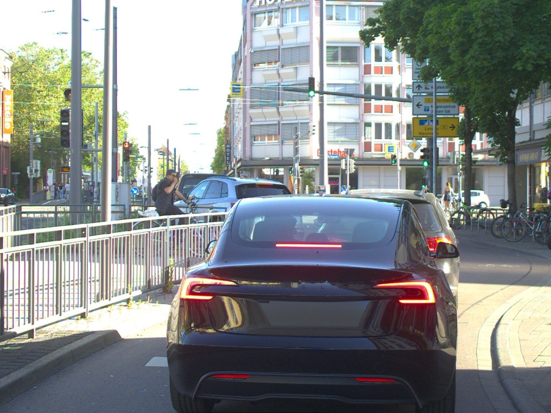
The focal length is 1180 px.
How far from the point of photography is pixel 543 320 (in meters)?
13.3

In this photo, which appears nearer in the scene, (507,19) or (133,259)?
(133,259)

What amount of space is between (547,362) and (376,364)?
3745 millimetres

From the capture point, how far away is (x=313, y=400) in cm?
675

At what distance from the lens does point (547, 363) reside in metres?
10.2

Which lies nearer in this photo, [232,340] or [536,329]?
[232,340]

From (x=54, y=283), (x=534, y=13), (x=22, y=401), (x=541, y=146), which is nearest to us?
(x=22, y=401)

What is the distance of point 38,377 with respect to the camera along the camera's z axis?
8575 mm

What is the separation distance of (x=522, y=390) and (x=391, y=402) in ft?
7.82

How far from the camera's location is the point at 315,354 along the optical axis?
269 inches

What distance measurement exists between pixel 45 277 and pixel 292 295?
4122 millimetres

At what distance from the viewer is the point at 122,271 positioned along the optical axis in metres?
12.7

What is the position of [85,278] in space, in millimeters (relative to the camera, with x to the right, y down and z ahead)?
(-1854, 699, 11482)

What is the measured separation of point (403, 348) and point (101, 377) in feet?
10.1

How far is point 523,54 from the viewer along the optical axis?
91.2ft

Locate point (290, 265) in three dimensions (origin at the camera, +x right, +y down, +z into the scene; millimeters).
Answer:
(87, 344, 6875)

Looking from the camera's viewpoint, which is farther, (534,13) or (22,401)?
(534,13)

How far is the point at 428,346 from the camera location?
22.3ft

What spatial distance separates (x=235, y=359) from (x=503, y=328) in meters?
6.44

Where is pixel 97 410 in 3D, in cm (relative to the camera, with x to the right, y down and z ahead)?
(-121, 138, 803)

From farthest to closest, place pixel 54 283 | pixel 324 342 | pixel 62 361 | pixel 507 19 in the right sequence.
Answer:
1. pixel 507 19
2. pixel 54 283
3. pixel 62 361
4. pixel 324 342

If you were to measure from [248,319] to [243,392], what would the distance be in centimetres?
43

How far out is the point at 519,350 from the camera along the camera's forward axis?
35.7ft
